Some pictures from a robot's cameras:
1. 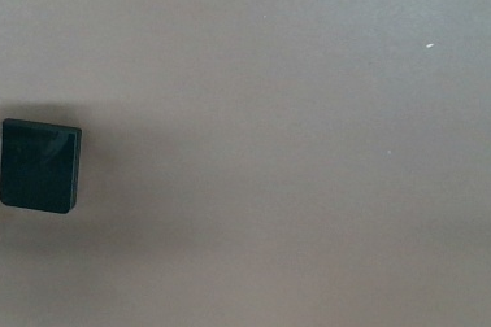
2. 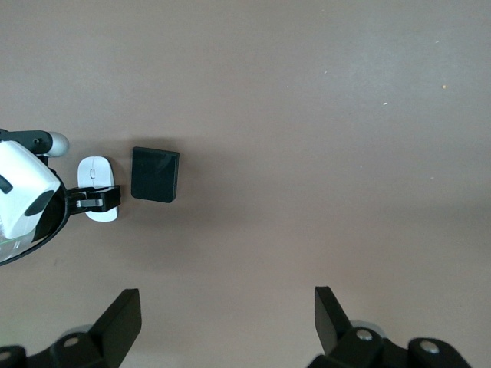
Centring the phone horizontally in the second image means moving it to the right.
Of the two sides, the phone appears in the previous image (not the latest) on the left.
